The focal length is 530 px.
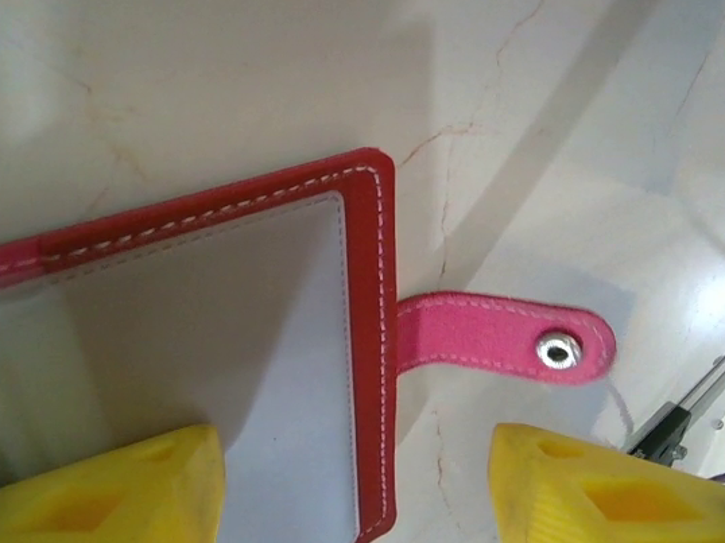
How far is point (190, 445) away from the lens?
0.269 feet

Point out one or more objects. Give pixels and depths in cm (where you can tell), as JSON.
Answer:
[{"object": "open card holder", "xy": [252, 283], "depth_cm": 8.8}, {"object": "grey clear sleeve", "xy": [185, 322]}]

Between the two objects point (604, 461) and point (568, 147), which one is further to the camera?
point (568, 147)

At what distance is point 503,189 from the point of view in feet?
0.441

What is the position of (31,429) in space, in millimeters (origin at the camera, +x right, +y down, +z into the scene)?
(-46, 22, 72)

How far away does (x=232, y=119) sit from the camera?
0.078 meters

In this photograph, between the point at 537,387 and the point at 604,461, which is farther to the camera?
the point at 537,387

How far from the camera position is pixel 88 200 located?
6.9 cm

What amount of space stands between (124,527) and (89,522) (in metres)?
0.014

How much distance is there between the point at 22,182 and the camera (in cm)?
6.3

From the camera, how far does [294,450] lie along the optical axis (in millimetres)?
110

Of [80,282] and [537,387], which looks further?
[537,387]

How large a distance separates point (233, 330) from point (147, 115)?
3.7 centimetres

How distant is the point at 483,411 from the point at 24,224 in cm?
14.8

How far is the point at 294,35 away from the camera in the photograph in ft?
0.262

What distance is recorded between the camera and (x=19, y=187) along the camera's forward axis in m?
0.063

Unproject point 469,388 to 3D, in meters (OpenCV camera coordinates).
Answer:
(0.033, 0.036, 0.164)

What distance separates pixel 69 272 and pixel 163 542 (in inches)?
1.46
